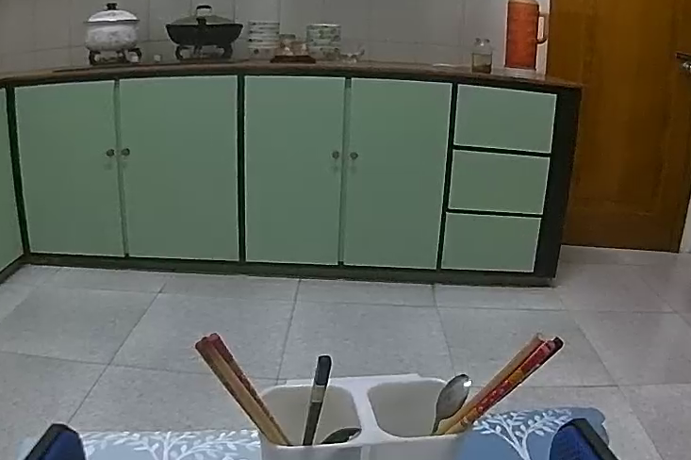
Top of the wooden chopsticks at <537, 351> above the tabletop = 0.203 m
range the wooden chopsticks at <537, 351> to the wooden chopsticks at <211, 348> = 0.193 m
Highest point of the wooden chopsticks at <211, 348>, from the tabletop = 0.207 m
